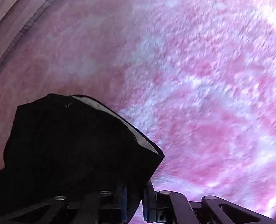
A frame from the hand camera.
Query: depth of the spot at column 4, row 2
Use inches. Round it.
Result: 20 in
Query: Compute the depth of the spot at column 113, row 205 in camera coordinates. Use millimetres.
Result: 84 mm
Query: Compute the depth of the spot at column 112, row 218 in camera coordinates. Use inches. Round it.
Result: 3 in
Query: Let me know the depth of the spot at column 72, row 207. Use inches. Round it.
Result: 3 in
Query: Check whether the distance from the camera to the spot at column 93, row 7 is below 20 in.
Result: yes
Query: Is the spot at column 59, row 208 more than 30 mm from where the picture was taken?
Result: yes
